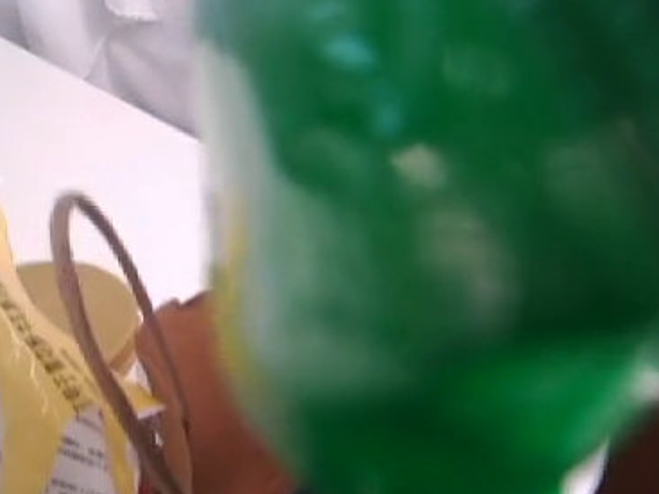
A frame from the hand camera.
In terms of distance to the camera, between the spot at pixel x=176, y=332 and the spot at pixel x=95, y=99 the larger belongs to the spot at pixel x=95, y=99.
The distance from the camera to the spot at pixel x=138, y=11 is 1.001 m.
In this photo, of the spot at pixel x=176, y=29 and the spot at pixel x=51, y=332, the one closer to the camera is the spot at pixel x=51, y=332.
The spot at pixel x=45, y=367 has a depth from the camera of 0.297 m.
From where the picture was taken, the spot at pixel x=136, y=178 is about 0.781 m away.
